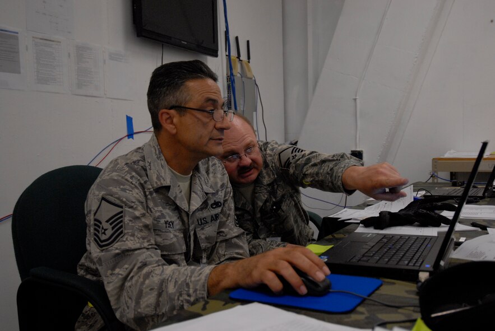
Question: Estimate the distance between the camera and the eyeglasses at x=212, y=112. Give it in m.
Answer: 1.69 m.

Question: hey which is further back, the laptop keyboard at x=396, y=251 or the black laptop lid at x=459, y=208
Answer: The laptop keyboard.

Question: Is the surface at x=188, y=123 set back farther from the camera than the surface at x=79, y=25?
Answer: No.

